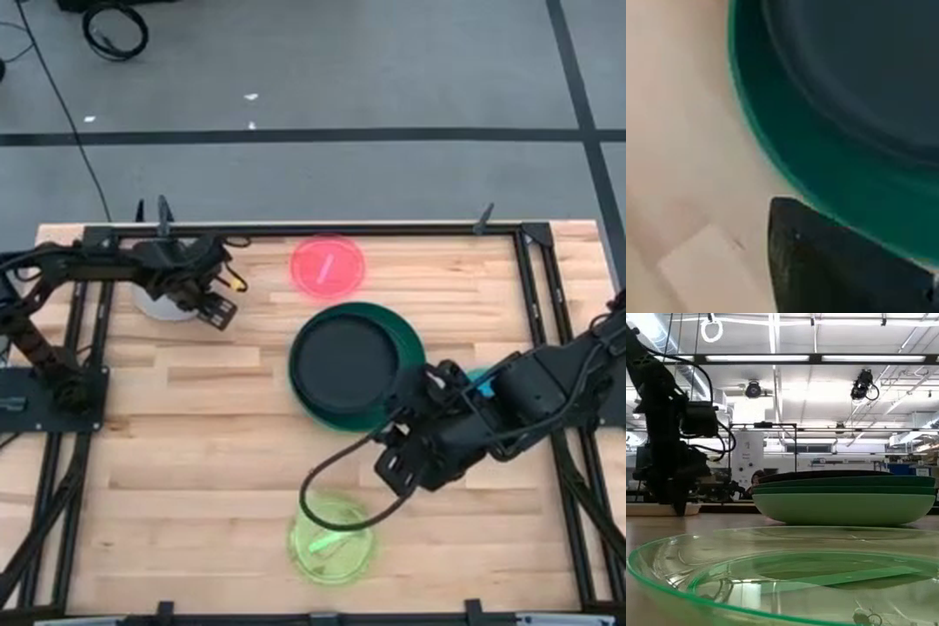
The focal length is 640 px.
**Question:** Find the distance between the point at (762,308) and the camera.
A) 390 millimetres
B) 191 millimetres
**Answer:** A) 390 millimetres

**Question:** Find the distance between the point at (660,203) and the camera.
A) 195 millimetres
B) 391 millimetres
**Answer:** B) 391 millimetres

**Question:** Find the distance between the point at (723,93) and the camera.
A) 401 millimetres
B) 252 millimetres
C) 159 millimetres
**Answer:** A) 401 millimetres

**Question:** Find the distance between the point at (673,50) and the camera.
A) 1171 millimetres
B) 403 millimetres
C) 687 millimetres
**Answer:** B) 403 millimetres

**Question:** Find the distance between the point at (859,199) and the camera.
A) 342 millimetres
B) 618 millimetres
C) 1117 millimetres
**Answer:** A) 342 millimetres

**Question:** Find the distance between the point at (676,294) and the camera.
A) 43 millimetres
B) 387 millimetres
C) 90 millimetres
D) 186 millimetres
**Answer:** B) 387 millimetres

